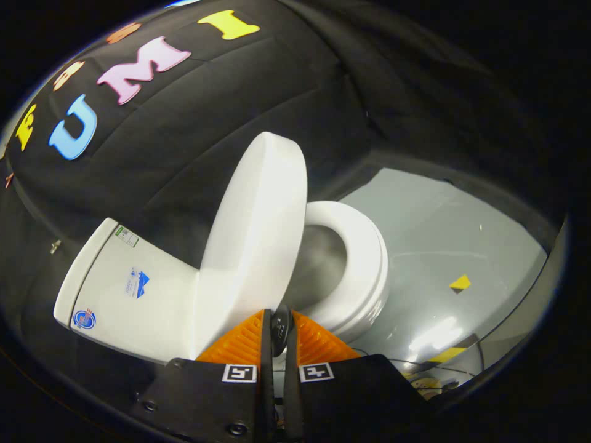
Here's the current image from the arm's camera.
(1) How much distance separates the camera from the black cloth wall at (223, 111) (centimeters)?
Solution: roughly 58.8 centimeters
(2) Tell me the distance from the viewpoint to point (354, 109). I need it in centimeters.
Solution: roughly 71.7 centimeters
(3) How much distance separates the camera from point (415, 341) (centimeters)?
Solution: roughly 32.9 centimeters
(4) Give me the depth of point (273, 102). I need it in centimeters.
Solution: roughly 62.0 centimeters
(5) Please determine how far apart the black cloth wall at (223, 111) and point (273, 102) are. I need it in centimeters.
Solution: roughly 18.2 centimeters
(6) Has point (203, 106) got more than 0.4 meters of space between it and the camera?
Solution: yes
